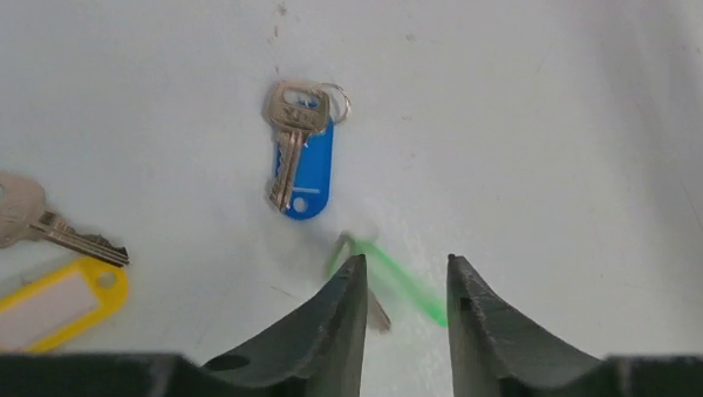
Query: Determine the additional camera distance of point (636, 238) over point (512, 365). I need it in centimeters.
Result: 18.5 cm.
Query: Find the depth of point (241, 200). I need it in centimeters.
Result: 20.5 cm.
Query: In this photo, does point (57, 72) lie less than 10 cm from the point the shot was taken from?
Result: No.
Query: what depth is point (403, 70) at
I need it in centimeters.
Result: 23.1 cm.
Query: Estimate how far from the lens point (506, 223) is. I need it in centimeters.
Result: 23.5 cm.
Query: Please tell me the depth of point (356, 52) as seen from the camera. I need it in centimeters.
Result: 22.6 cm.
